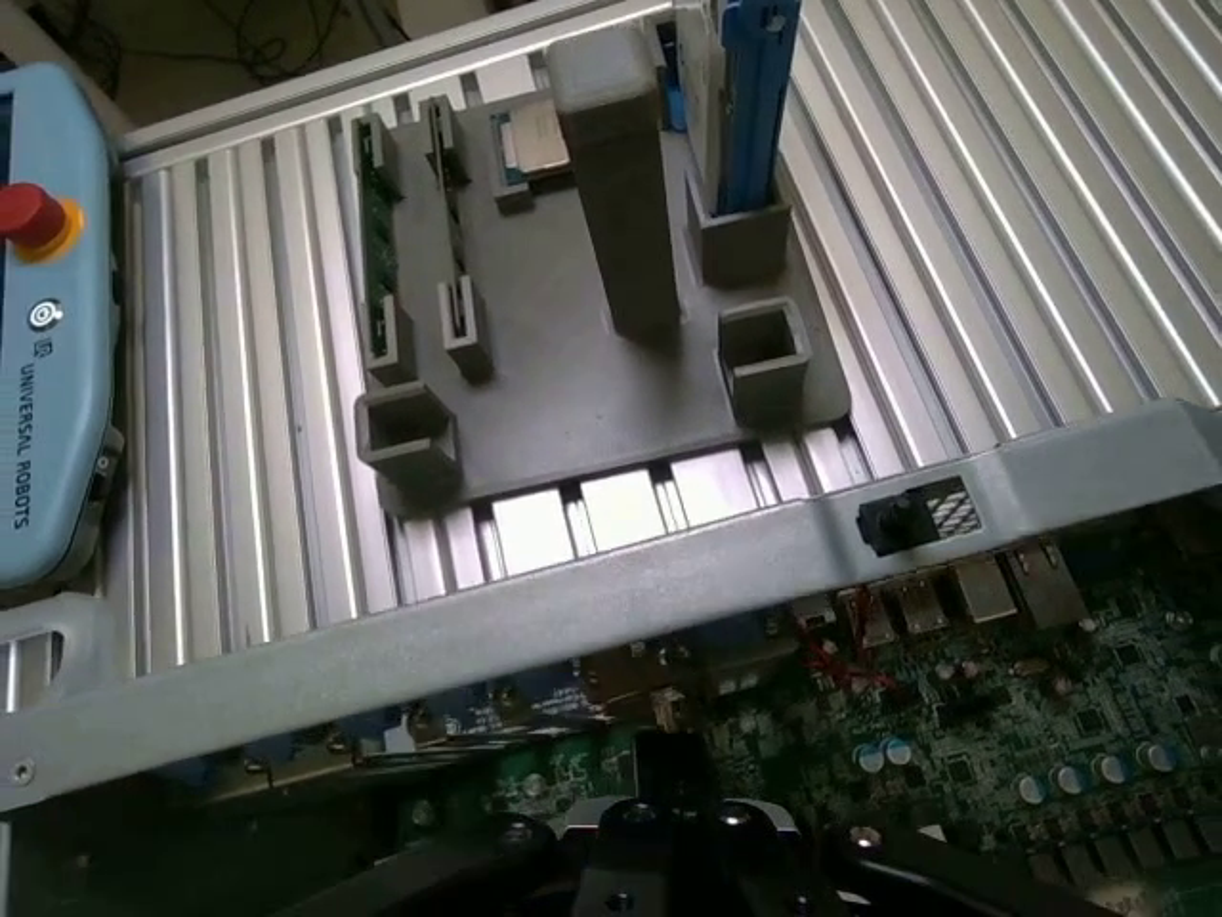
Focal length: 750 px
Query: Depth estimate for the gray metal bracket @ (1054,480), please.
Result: About 0.127 meters.
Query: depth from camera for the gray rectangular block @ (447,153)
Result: About 0.372 meters.
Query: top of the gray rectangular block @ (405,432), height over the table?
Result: About 0.043 meters.
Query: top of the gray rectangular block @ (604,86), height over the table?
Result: About 0.147 meters.
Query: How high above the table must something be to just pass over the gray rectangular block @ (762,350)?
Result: About 0.044 meters.
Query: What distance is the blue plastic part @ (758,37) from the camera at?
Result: About 0.236 meters.
